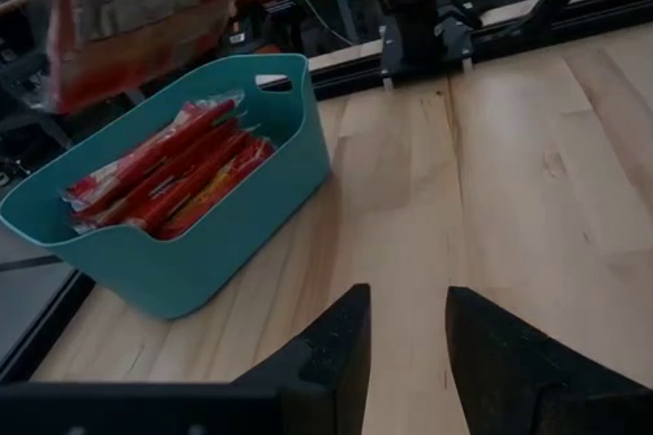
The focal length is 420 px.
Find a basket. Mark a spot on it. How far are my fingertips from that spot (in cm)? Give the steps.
Where the fingertips would meet: pixel (416, 307), depth ≈ 11.0 cm
Basket: pixel (163, 275), depth ≈ 32.7 cm
Ahead = object depth − fingertip depth = 32.7 − 11.0 = 21.7 cm
Right of the fingertips ≈ -17.6 cm
Down from the fingertips ≈ 1.3 cm
Straight-line distance = √(ahead² + right² + down²) = √(21.7² + (-17.6)² + 1.3²) = 28.0 cm
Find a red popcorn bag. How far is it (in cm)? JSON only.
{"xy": [250, 158], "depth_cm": 38.4}
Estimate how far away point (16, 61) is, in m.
2.727
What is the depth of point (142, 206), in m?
0.359
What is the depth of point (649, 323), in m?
0.251
